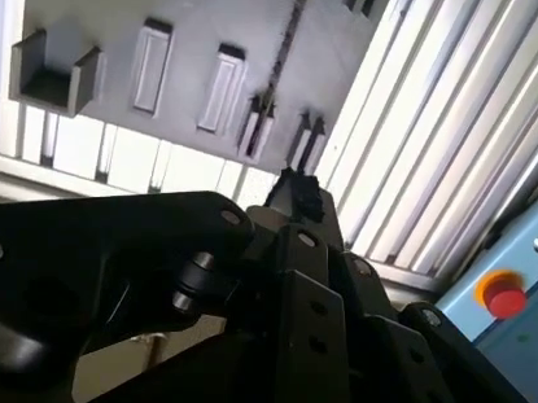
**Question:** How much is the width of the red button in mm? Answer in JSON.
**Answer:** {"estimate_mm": 28}

